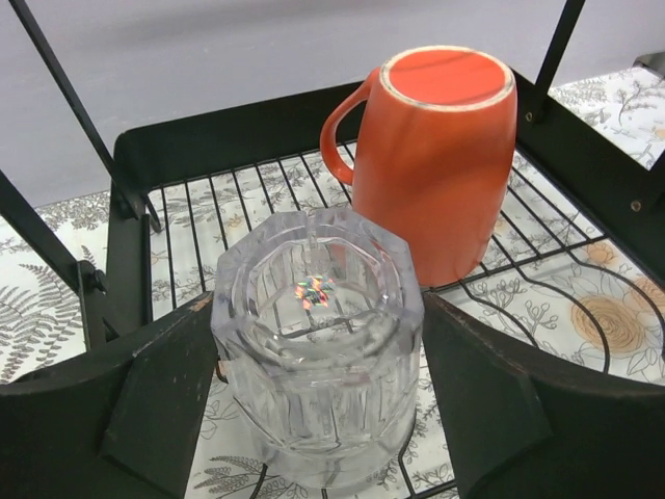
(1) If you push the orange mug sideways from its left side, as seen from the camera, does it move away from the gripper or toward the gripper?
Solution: away from the gripper
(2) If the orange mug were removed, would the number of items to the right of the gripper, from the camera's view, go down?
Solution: yes
